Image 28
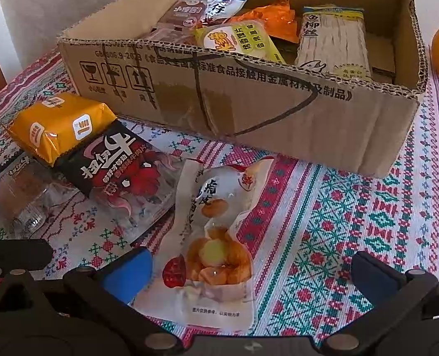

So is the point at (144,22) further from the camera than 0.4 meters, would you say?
no

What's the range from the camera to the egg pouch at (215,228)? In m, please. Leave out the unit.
0.143

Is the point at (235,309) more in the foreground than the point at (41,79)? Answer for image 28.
yes

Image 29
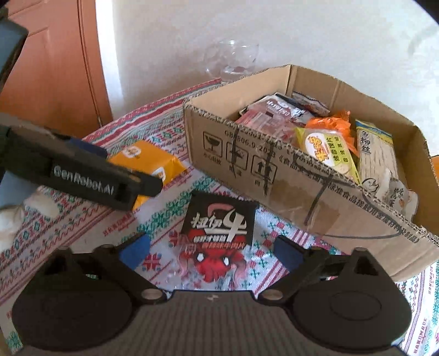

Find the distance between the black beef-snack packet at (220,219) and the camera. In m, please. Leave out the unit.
0.154

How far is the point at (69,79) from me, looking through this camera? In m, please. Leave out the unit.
0.546

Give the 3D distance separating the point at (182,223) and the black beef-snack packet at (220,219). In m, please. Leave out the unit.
0.033

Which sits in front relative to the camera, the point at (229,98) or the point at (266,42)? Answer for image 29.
point at (229,98)

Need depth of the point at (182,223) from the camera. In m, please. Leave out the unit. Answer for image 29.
0.166

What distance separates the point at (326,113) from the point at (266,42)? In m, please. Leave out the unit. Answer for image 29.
0.215

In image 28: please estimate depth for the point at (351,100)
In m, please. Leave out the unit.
0.131

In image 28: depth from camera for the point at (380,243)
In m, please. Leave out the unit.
0.151

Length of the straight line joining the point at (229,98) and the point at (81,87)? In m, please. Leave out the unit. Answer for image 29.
0.722

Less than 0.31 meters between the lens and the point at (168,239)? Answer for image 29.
yes

